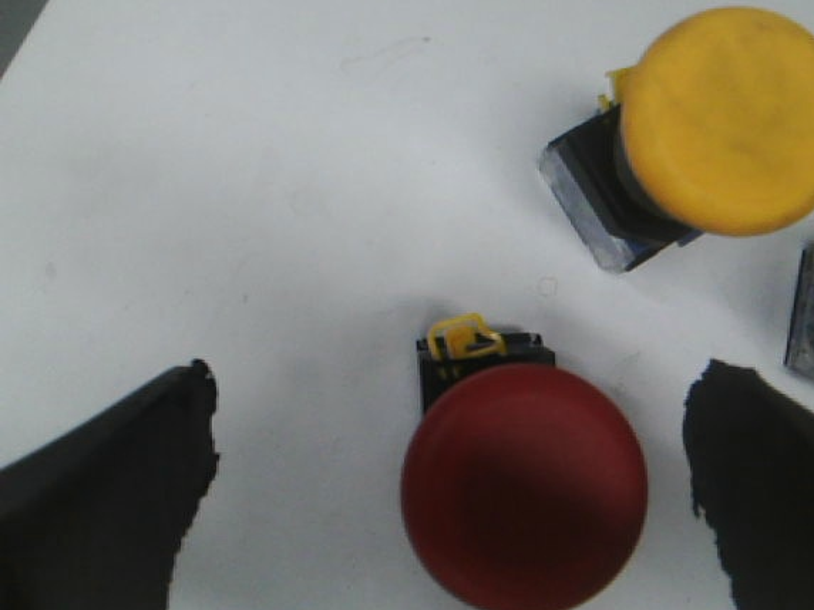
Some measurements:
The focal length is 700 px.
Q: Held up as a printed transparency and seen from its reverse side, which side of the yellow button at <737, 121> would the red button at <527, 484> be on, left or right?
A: right
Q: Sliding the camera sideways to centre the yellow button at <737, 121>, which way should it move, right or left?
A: right
